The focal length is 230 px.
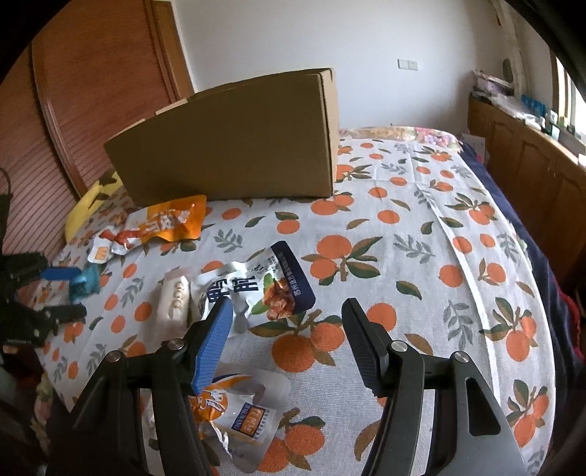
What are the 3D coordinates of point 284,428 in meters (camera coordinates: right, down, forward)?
(-0.002, 0.097, 0.089)

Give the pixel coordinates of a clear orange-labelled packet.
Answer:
(234, 414)

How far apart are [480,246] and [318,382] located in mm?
173

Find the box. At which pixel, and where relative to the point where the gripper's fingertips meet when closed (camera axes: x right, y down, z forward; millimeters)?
(234,146), offset (-52, -129, 71)

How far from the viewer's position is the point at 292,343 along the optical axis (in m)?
0.126

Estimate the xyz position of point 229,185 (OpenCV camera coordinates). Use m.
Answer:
(-0.064, -0.063, 0.239)

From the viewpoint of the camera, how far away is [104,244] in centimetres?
21.7

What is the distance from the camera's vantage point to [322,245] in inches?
7.06

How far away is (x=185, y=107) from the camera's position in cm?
17.3

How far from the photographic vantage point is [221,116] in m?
0.177

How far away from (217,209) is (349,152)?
0.660ft

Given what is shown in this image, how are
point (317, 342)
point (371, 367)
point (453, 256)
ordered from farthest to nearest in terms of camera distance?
point (453, 256) → point (317, 342) → point (371, 367)

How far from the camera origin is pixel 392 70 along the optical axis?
1.277 m

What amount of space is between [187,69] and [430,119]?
2.280m

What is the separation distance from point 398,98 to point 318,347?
204.6 centimetres

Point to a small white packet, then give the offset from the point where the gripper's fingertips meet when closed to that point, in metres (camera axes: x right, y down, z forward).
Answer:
[175,300], offset (-0.082, 0.005, 0.015)

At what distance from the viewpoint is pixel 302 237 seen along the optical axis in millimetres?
190

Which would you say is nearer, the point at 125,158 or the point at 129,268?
the point at 129,268

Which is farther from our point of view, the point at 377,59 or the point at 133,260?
the point at 377,59

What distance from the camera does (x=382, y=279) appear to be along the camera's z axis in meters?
0.146
